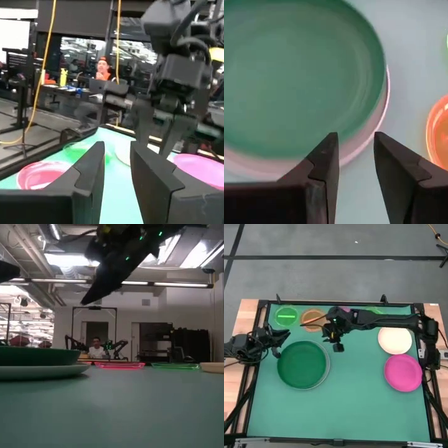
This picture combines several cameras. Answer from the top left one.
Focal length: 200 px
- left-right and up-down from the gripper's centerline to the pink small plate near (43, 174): 136 millimeters left, then 233 millimeters down
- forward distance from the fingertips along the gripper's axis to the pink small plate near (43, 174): 289 millimeters
